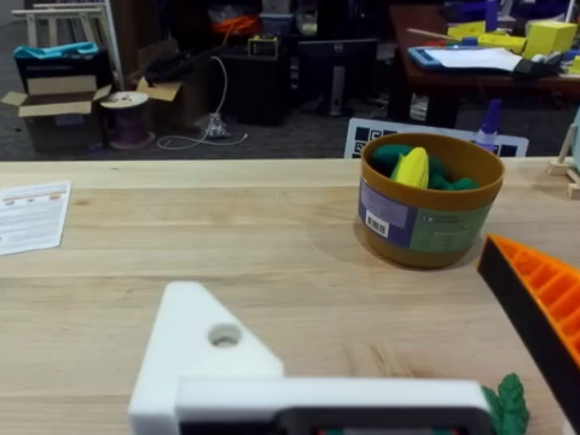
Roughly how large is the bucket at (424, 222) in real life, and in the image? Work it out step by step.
True size ≈ 12.3 cm
Edge pixels: (359, 197), (490, 204)
Size in pixels = √((490 - 359)² + (204 - 197)²) = 131 px
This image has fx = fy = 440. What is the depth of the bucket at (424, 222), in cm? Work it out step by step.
Distance from the camera = focal length × true size / size in pixels = 440 × 12.3 / 131 = 41.3 cm
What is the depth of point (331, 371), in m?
0.350
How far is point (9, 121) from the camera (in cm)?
341.4
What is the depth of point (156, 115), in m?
3.308
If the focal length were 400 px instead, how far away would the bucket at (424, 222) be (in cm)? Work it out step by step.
Distance from the camera = focal length × true size / size in pixels = 400 × 12.3 / 131 = 37.6 cm
